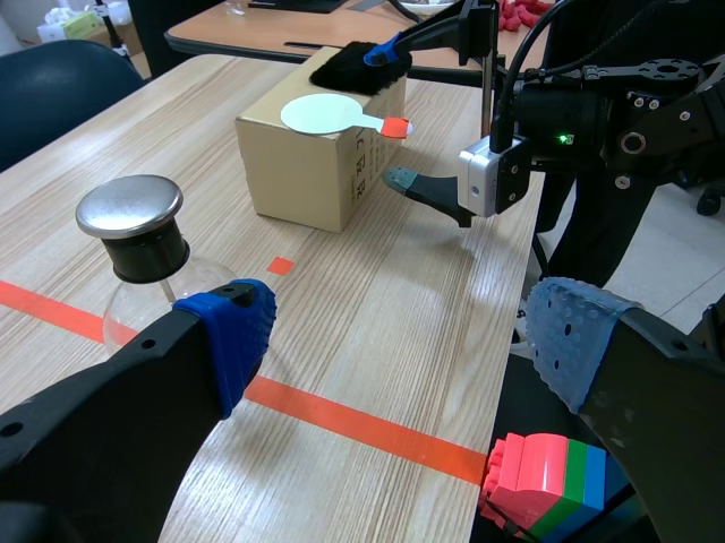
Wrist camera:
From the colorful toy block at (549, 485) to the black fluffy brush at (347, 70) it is 37.3 cm.
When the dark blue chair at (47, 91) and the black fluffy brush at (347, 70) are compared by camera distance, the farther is the dark blue chair.
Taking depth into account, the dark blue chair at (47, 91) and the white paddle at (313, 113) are 44.9 cm apart.
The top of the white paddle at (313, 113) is 10.5 cm above the work surface.
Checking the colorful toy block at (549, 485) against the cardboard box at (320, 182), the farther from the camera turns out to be the cardboard box.
